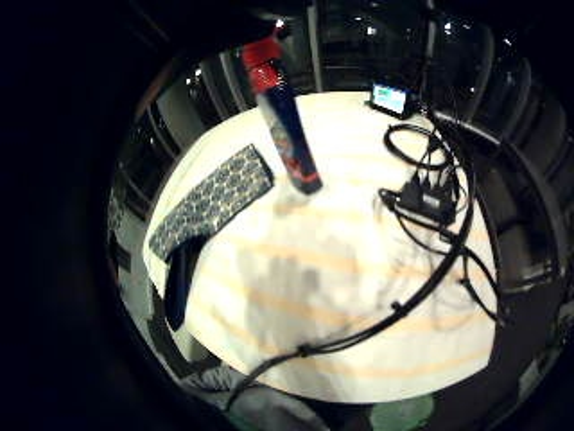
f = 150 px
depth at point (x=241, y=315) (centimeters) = 14.8
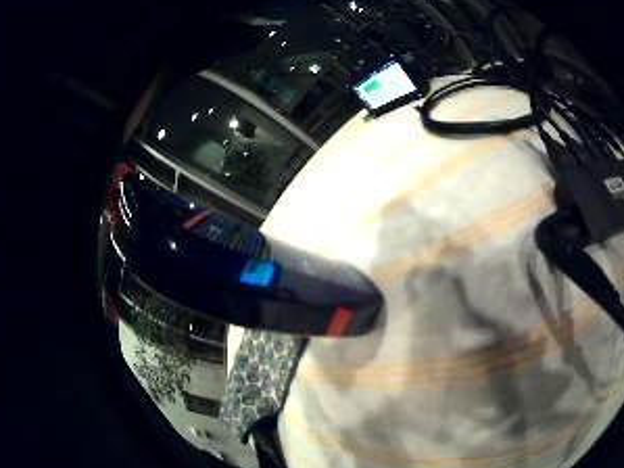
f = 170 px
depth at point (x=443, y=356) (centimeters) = 5.9
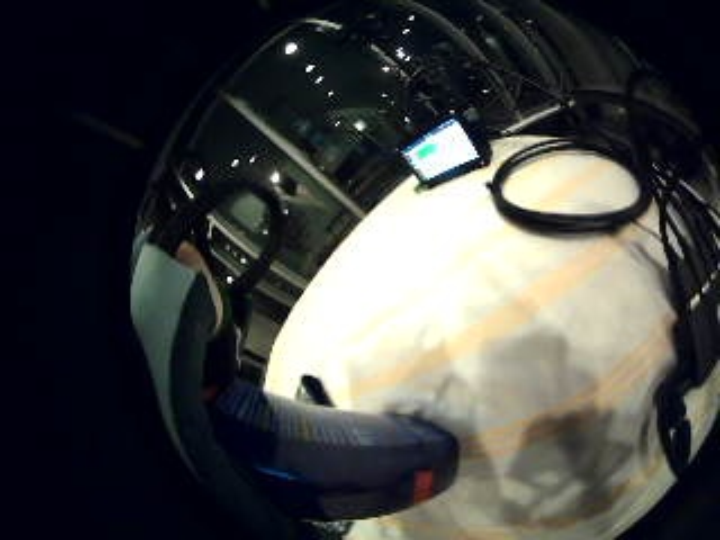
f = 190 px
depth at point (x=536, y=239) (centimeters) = 12.9
